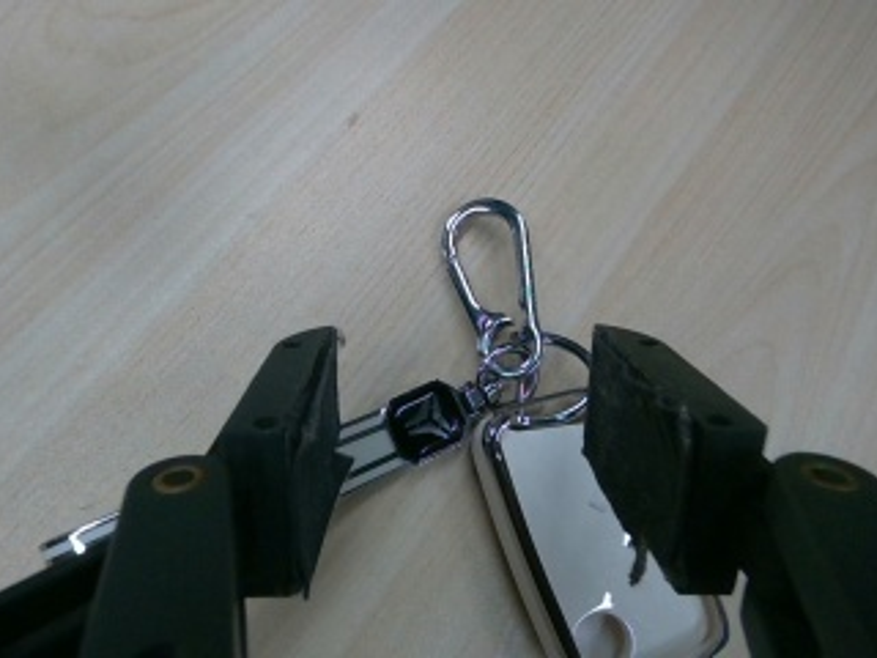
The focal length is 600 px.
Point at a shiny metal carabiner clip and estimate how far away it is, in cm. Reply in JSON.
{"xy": [491, 322], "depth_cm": 14.2}
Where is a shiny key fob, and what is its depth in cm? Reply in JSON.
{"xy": [598, 615], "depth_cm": 12.5}
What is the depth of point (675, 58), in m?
0.175
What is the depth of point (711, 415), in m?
0.072
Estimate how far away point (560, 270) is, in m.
0.154
